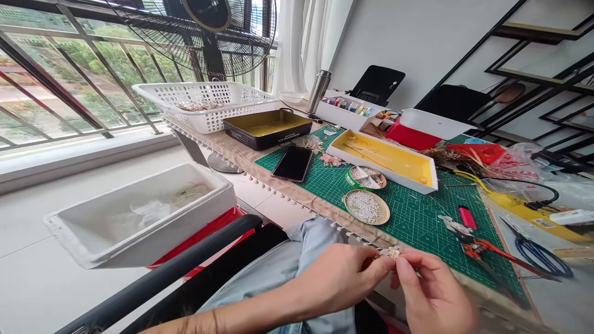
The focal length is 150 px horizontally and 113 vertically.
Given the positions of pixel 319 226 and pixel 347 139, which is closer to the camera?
pixel 319 226

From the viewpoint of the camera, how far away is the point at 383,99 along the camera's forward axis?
1753mm

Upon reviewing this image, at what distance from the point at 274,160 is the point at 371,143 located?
1.300 ft

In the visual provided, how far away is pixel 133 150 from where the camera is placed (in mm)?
1279

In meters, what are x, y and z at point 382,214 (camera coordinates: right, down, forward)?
(0.178, 0.138, 0.323)

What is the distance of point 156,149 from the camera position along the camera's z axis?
136.1 cm

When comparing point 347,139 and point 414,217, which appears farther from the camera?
point 347,139

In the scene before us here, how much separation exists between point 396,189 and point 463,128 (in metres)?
0.363

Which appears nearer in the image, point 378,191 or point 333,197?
point 333,197

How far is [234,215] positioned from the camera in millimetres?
560

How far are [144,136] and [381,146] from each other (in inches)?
70.16

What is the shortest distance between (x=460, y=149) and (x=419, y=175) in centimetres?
28.7

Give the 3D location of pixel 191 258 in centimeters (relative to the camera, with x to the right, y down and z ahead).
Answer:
(-21.7, 23.7, 28.7)

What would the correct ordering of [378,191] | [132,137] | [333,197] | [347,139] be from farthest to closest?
[132,137] > [347,139] > [378,191] > [333,197]

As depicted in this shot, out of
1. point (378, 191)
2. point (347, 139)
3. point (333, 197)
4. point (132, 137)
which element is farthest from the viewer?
point (132, 137)

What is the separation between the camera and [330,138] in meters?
0.553

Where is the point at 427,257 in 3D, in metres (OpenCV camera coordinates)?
(0.152, 0.144, 0.176)

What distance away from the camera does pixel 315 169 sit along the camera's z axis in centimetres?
39.9

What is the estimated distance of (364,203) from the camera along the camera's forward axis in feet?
1.108

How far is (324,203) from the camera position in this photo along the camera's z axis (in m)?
0.322

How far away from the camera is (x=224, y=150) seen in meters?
0.407

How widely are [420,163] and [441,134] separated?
0.145 m

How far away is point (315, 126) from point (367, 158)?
0.910 ft
